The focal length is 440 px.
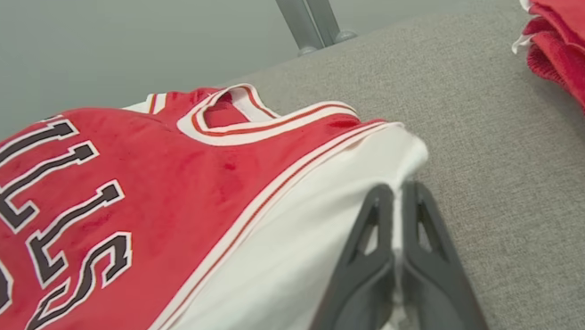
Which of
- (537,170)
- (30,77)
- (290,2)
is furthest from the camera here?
(30,77)

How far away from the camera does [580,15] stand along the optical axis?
0.202m

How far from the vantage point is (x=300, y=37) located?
28.01 inches

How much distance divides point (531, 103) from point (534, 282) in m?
0.116

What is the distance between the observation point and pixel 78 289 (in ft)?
0.804

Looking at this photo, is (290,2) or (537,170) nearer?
(537,170)

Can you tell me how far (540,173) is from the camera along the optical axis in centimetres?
19.9

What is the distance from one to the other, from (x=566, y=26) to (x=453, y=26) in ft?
0.500

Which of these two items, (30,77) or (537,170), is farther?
(30,77)

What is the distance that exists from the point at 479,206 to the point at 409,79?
0.129 m

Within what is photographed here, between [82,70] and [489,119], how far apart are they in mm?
690

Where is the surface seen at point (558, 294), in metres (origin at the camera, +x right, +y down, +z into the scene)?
(0.105, 0.052, 0.159)

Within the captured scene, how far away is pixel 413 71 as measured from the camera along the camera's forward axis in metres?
0.308

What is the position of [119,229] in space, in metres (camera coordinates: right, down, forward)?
(-0.090, 0.035, 0.256)

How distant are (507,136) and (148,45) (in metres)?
0.626

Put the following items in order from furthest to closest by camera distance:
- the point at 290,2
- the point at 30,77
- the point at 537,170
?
the point at 30,77, the point at 290,2, the point at 537,170

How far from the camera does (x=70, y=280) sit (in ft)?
0.828

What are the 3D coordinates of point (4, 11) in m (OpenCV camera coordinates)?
(-0.407, -0.220, 0.701)

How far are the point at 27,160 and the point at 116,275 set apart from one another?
0.323 feet

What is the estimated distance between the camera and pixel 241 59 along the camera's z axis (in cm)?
73.6

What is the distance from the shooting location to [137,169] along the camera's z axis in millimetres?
274

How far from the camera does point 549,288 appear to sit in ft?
0.534
